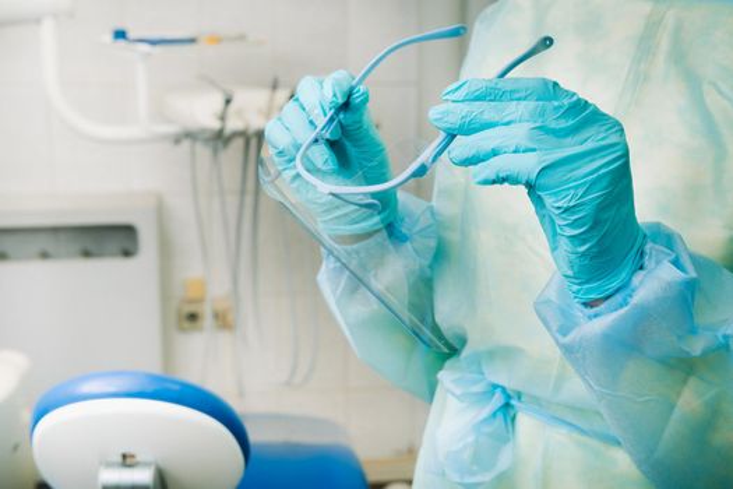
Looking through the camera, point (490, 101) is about 108.1 cm away.
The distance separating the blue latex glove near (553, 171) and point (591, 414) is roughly 23.6 cm.
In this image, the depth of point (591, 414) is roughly 115.8 cm.
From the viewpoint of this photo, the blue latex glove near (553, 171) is 105.5 cm away.
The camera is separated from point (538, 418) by 119.1 cm.
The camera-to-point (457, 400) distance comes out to 126.5 cm.
